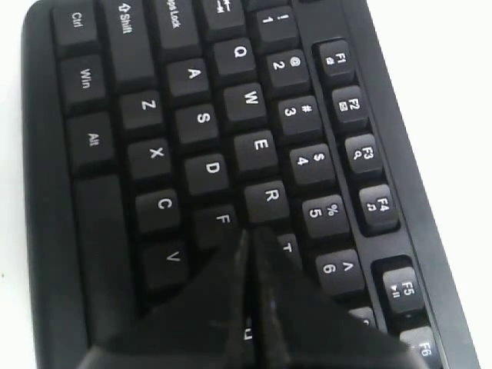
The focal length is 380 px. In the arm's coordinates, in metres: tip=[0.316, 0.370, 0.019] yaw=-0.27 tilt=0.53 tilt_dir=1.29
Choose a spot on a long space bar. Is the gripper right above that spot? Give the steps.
Long space bar: at (103, 240)
Going straight down, the gripper lands at: (249, 272)
Gap right in the image ≈ -0.051 m
Gap up in the image ≈ 0.011 m
Image right, in the arm's axes = (cos(yaw), sin(yaw)) = (cos(-0.27), sin(-0.27)) = (0.964, -0.267)
Image up, in the arm's axes = (-sin(yaw), cos(yaw)) = (0.267, 0.964)
Move = gap right × image right + gap up × image up = -0.051 × (0.964, -0.267) + 0.011 × (0.267, 0.964) = (-0.046, 0.024) m
New position = tip + move = (0.316, 0.370) + (-0.046, 0.024) = (0.270, 0.394) m
Length of the move = √((-0.046)² + 0.024²) = 0.052 m
Lined up (within 0.02 m)? 0.052 ≥ 0.02, so no
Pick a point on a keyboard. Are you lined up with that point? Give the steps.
Keyboard: at (187, 122)
Going straight down, the gripper lands at: (249, 272)
Gap right in the image ≈ -0.023 m
Gap up in the image ≈ 0.054 m
Image right, in the arm's axes = (cos(yaw), sin(yaw)) = (cos(-0.27), sin(-0.27)) = (0.964, -0.267)
Image up, in the arm's axes = (-sin(yaw), cos(yaw)) = (0.267, 0.964)
Move = gap right × image right + gap up × image up = -0.023 × (0.964, -0.267) + 0.054 × (0.267, 0.964) = (-0.008, 0.058) m
New position = tip + move = (0.316, 0.370) + (-0.008, 0.058) = (0.308, 0.428) m
Length of the move = √((-0.008)² + 0.058²) = 0.059 m
Lined up (within 0.02 m)? 0.059 ≥ 0.02, so no
